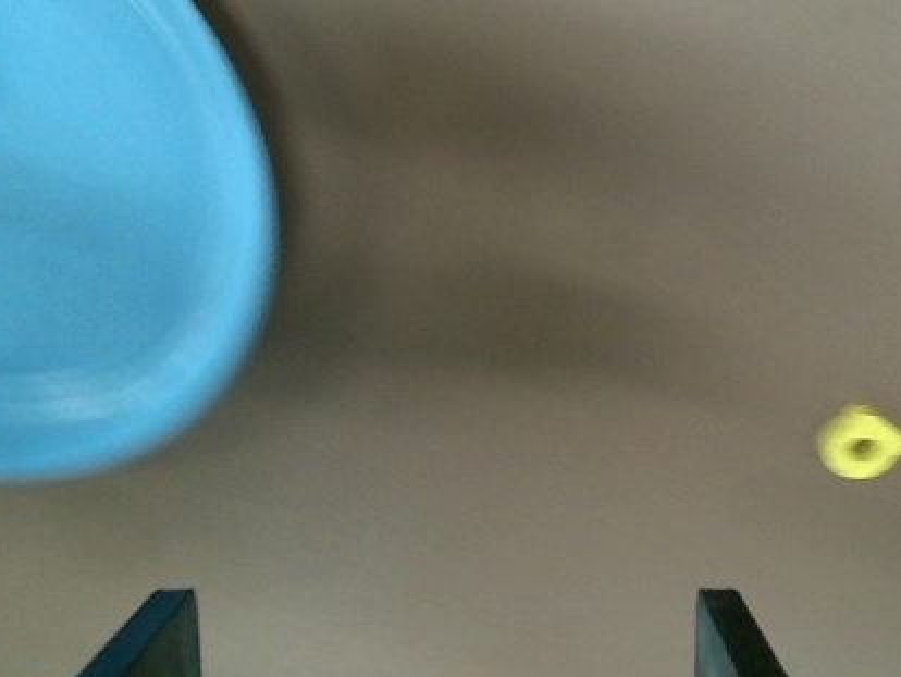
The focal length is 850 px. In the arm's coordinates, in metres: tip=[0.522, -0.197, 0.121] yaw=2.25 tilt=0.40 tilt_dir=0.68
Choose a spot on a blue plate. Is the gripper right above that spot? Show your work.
Blue plate: pixel (40, 225)
Where the gripper would land: (468, 298)
Gap right in the image ~ -0.130 m
Gap up in the image ~ 0.030 m
Image right, in the arm's axes = (cos(yaw), sin(yaw)) = (cos(2.25), sin(2.25)) = (-0.628, 0.778)
Image up, in the arm's axes = (-sin(yaw), cos(yaw)) = (-0.778, -0.628)
Move = gap right * image right + gap up * image up = -0.130 * (-0.628, 0.778) + 0.030 * (-0.778, -0.628) = (0.058, -0.120) m
Goal = tip + move = (0.522, -0.197) + (0.058, -0.120) = (0.580, -0.317) m
Distance to move = sqrt(0.058**2 + (-0.120)**2) = 0.133 m
Lined up (within 0.02 m)? 0.133 >= 0.02, so no
